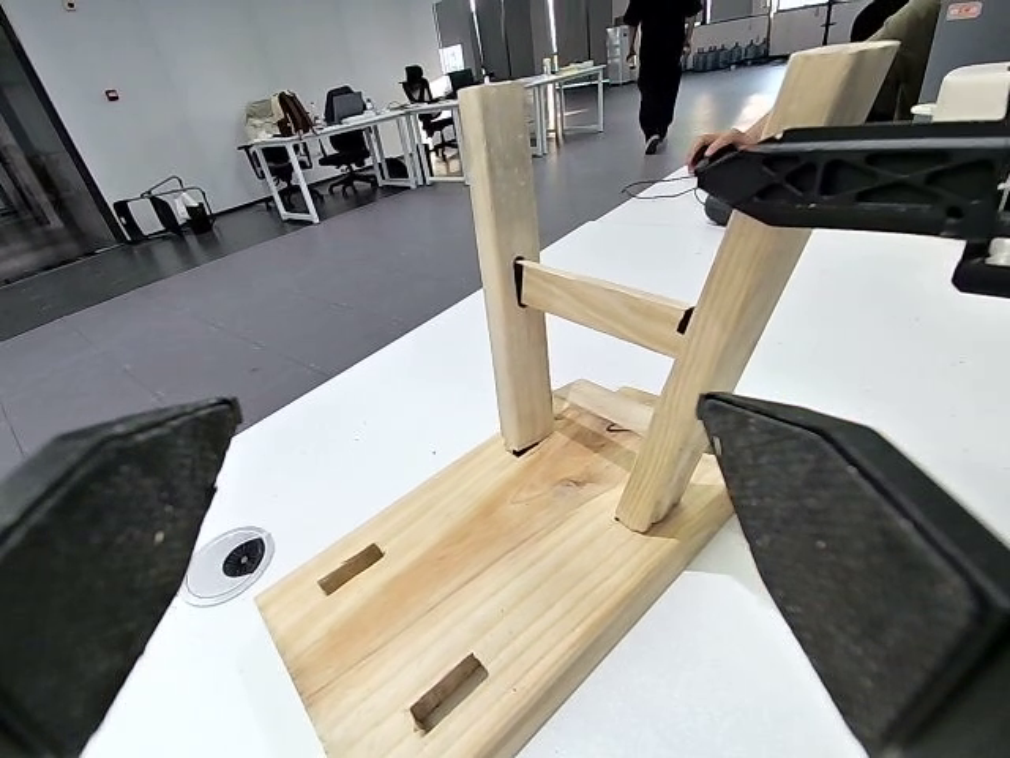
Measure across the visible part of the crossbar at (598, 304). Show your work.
Physical span ≈ 2.4 cm
Opposite edges: (592, 328), (605, 281)
Span in pixels = √((605 − 592)² + (328 − 281)²) = 49 px
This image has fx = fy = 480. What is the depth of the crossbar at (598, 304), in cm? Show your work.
Depth = focal length × physical span / span in pixels = 480 × 2.4 / 49 = 23.5 cm
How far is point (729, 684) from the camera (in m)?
0.220
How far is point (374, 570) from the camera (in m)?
0.271
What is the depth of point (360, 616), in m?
0.250
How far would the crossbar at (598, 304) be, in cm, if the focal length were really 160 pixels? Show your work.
Depth = focal length × physical span / span in pixels = 160 × 2.4 / 49 = 7.8 cm
